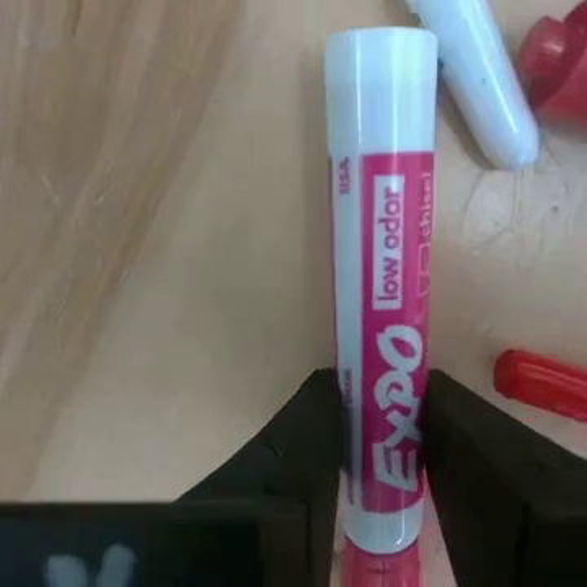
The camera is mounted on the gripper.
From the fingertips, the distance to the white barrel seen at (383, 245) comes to 3.6 centimeters.
